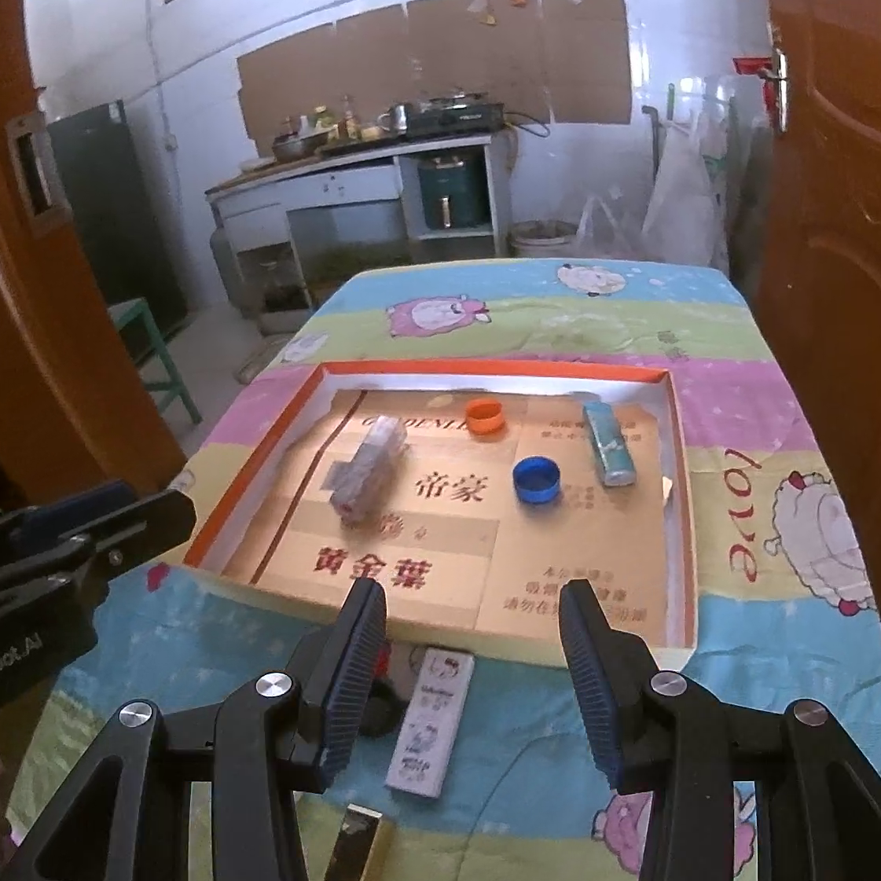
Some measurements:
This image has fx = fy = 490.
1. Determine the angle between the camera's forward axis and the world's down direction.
50°
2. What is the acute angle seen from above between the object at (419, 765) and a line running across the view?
75°
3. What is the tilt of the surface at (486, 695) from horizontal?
0°
